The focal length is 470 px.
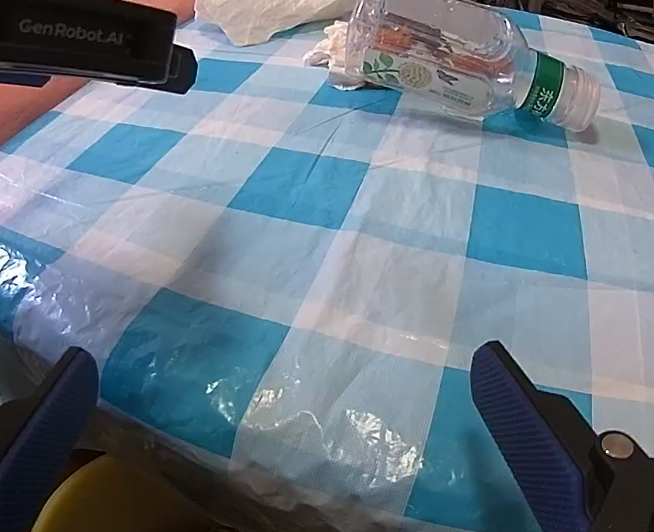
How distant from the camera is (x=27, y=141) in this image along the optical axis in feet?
0.88

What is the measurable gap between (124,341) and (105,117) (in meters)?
0.19

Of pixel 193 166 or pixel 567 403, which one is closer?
pixel 567 403

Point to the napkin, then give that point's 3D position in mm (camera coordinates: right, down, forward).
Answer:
[268,14], at (-48, -220, 368)

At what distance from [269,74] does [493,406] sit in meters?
0.29

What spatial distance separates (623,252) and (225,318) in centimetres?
17.9

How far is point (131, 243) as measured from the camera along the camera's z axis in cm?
19.9

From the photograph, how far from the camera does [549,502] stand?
77 mm

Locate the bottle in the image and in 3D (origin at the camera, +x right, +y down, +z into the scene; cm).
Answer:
(445,59), at (6.9, -11.4, 24.2)

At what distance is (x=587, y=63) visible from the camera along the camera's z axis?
13.46 inches

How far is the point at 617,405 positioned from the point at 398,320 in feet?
0.29

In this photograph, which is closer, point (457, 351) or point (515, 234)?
point (457, 351)

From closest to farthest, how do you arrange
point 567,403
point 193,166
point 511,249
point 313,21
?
point 567,403 → point 511,249 → point 193,166 → point 313,21

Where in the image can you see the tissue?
(333, 57)

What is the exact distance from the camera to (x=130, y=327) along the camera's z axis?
16.6 cm

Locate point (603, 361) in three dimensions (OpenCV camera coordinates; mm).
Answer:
(103, 37, 152)

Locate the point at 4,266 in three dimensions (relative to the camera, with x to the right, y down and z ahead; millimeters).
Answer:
(-152, 3, 186)

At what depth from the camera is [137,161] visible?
24.7 centimetres

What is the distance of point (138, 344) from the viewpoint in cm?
16.1

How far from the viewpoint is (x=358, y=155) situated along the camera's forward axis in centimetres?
24.7
